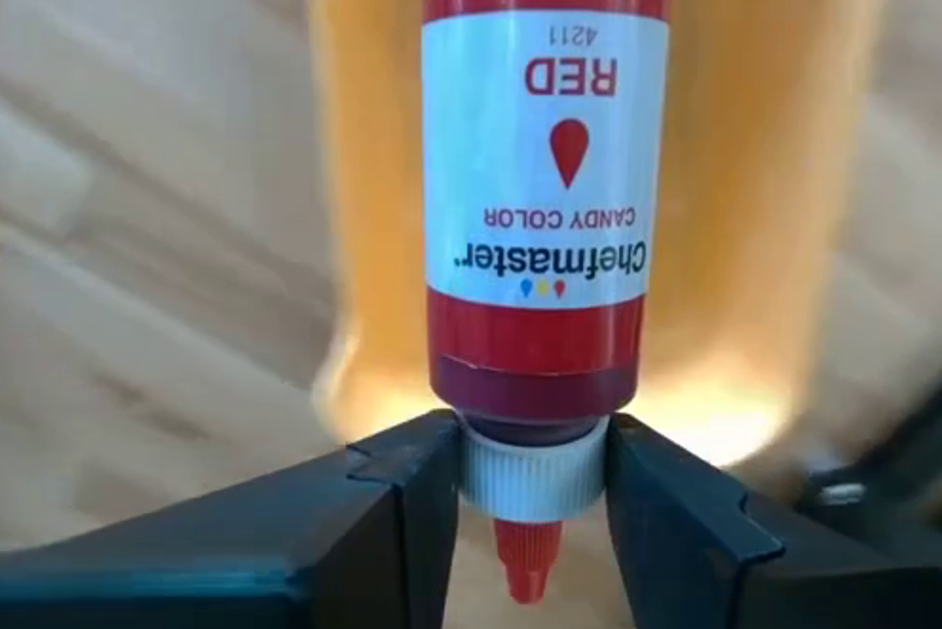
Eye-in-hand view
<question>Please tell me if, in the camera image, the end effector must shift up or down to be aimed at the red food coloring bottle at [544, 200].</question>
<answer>Up</answer>
